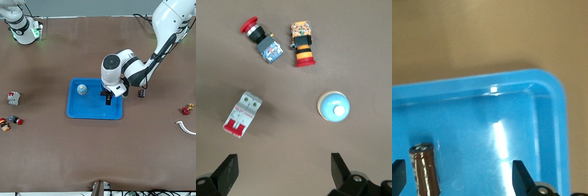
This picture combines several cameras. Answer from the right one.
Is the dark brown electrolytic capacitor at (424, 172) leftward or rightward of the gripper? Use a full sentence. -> To grasp the dark brown electrolytic capacitor at (424, 172), the jaws have to slide left.
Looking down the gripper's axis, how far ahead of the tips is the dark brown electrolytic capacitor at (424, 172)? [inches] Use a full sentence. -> For the fingertips to be even with the dark brown electrolytic capacitor at (424, 172), the arm must advance 1.4 inches.
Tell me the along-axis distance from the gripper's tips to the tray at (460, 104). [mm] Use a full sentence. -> To be level with the tray at (460, 104), the gripper must still advance 62 millimetres.
